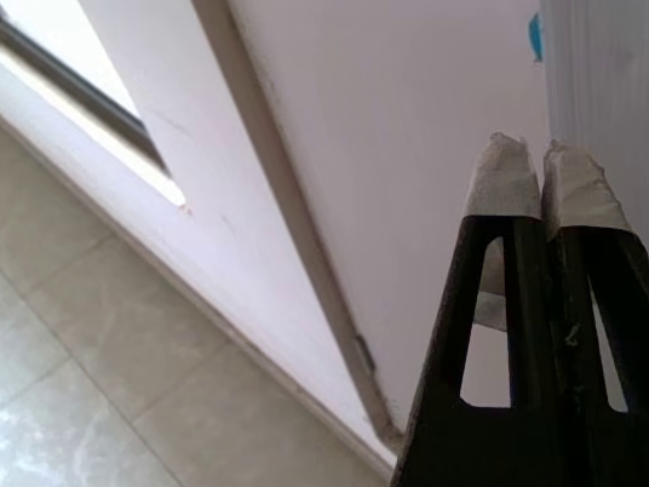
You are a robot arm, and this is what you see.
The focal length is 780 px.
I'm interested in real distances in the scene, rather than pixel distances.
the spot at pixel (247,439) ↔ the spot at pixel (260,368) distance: 16.9 cm.
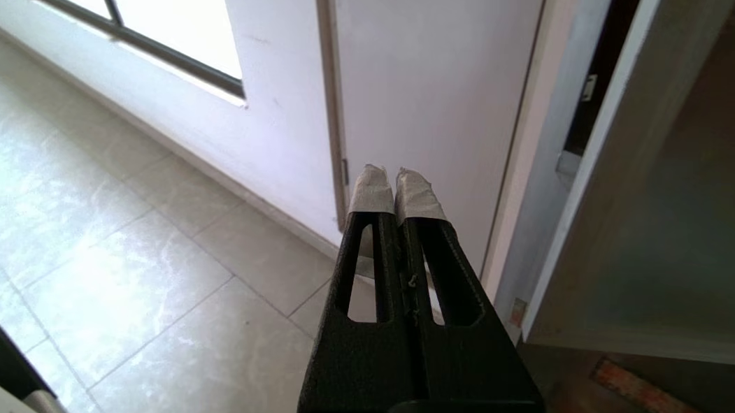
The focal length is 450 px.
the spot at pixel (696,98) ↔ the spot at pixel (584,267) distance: 14.0 cm.
